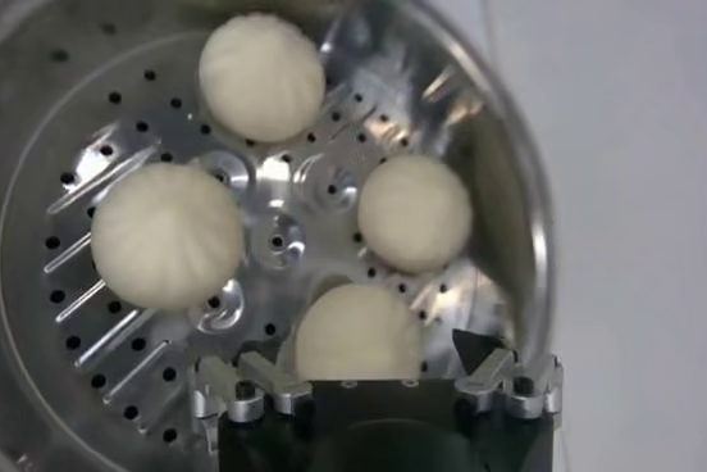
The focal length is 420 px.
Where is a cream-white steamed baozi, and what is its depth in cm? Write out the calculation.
Position in the image: (260, 64)
Edges: (199, 78), (324, 78)
Size in the image = 324 - 199 = 125 px
Real size ~ 7.3 cm
Depth = focal length * real size / size in the image = 420 * 7.3 / 125 = 24.5 cm
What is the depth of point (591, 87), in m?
0.43
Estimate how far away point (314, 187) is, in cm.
27.5
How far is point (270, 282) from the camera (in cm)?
25.3
